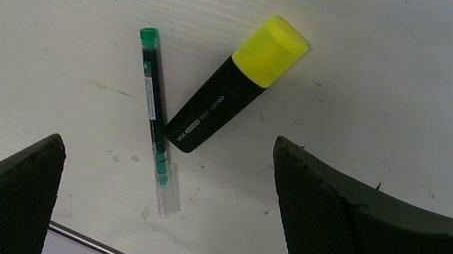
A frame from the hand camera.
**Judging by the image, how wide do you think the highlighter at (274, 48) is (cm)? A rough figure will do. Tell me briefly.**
Probably around 3 cm.

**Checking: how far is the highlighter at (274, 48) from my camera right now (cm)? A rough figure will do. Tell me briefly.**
It's roughly 20 cm from the lens.

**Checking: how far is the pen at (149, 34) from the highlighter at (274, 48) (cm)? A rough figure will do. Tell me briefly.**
Looks like 7 cm.

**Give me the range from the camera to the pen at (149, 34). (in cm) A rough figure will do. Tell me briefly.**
Somewhere near 23 cm.

